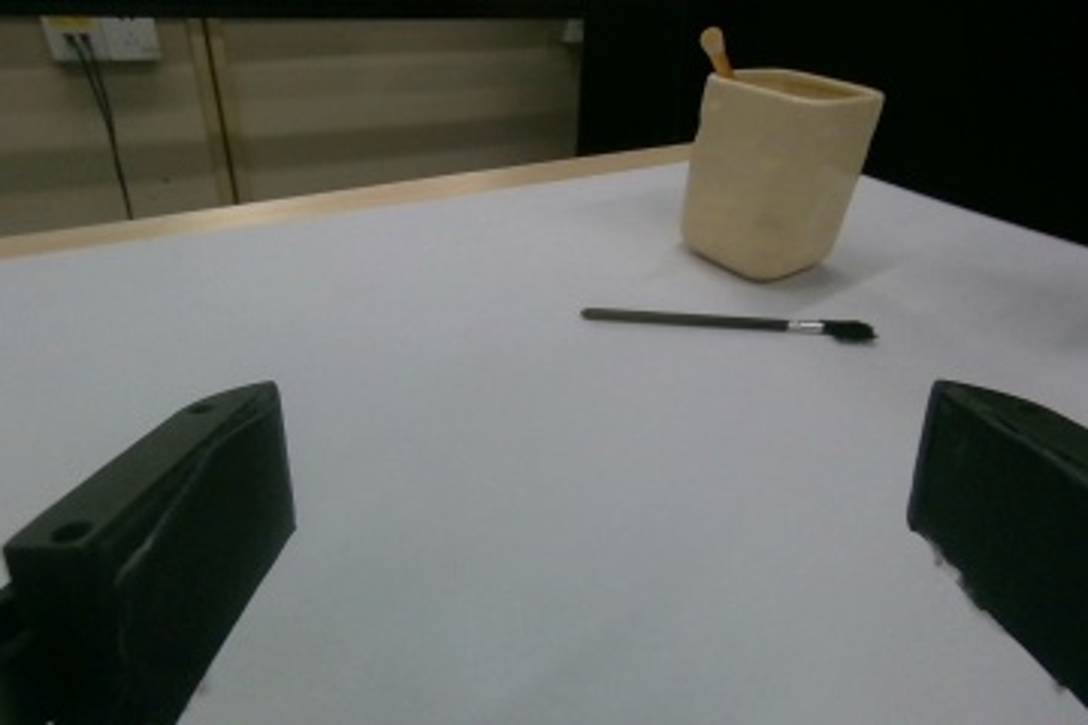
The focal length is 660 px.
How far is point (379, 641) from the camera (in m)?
0.19
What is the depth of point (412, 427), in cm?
26.7
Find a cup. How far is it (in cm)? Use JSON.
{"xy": [787, 119], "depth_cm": 35.0}
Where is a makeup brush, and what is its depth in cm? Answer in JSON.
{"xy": [711, 37], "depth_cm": 36.3}
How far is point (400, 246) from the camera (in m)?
0.41
